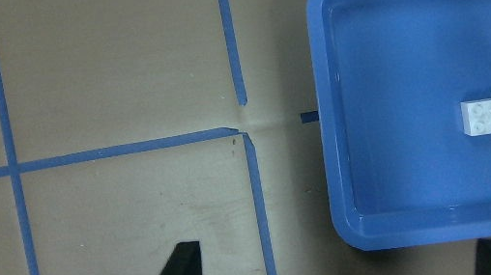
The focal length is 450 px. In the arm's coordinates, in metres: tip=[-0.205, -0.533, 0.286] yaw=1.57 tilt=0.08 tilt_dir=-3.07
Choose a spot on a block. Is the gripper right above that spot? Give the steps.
Block: pixel (482, 119)
Going straight down, the gripper lands at: (321, 138)
Offset right in the picture ≈ 0.156 m
Offset up in the picture ≈ 0.016 m
Picture right, in the arm's axes = (cos(yaw), sin(yaw)) = (cos(1.57), sin(1.57)) = (0.001, 1.000)
Picture up, in the arm's axes = (-sin(yaw), cos(yaw)) = (-1.000, 0.001)
Move = offset right × picture right + offset up × picture up = 0.156 × (0.001, 1.000) + 0.016 × (-1.000, 0.001) = (-0.016, 0.156) m
Target = tip + move = (-0.205, -0.533) + (-0.016, 0.156) = (-0.221, -0.377) m
Length of the move = √((-0.016)² + 0.156²) = 0.157 m
Lined up (within 0.02 m)? 0.157 ≥ 0.02, so no
